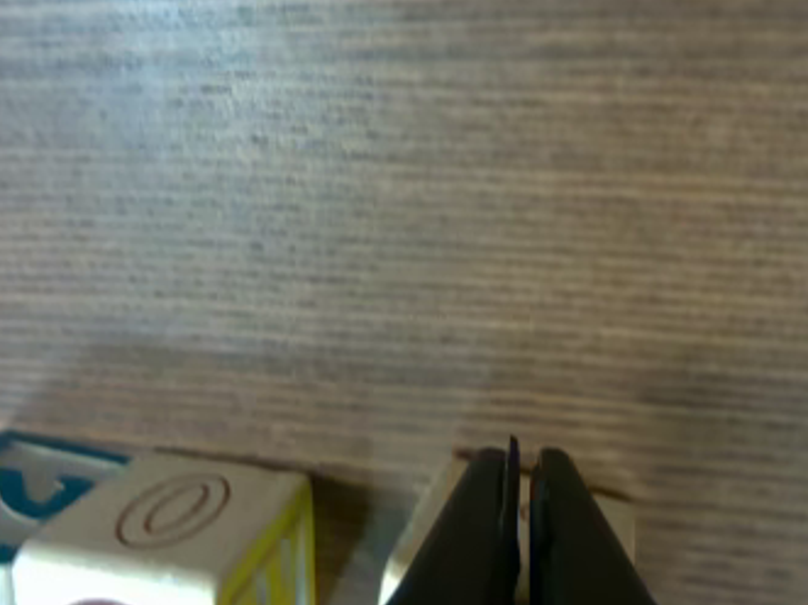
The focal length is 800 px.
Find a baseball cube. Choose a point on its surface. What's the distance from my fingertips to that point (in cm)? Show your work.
Where the fingertips would meet: at (520, 486), depth: about 9.5 cm
Baseball cube: at (174, 559), depth: about 10.5 cm
Ahead = object depth - fingertip depth = 10.5 - 9.5 = 1.0 cm
Right of the fingertips: about -4.6 cm
Down from the fingertips: about 1.4 cm
Total distance = sqrt(ahead^2 + right^2 + down^2) = sqrt(1.0^2 + (-4.6)^2 + 1.4^2) = 4.9 cm
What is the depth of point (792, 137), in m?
0.11
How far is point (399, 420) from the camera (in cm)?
12.4
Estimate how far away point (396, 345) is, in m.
0.12
